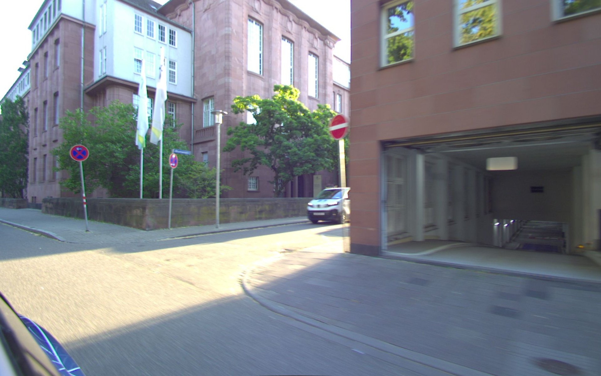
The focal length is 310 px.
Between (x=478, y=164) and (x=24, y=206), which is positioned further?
(x=24, y=206)

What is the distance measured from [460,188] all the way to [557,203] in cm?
1257

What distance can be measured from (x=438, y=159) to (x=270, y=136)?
1309 centimetres

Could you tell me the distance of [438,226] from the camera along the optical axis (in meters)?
11.5

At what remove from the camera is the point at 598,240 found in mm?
10167

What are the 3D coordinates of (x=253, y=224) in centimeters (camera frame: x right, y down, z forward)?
(-208, 181, 1540)

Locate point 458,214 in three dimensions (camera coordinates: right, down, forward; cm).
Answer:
(725, 120, 1396)

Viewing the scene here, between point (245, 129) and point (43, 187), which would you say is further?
point (43, 187)

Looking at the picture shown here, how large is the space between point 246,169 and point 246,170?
142 mm

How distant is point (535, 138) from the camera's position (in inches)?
314

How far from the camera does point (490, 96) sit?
545cm

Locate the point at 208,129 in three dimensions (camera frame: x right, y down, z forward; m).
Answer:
(-7.25, -4.63, 25.75)

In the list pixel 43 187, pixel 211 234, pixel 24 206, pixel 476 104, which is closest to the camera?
pixel 476 104

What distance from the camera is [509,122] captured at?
533 cm

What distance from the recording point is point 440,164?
1166 cm

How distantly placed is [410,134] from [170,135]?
17.6 meters

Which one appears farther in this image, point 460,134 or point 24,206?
point 24,206

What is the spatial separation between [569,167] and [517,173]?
3.74 metres

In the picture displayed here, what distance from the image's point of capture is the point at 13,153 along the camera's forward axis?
1352 inches

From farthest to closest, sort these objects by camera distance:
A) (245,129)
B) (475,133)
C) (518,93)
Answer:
(245,129) → (475,133) → (518,93)

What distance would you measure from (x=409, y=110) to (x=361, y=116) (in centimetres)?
106

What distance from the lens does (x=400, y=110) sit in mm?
6443

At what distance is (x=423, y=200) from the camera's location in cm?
948
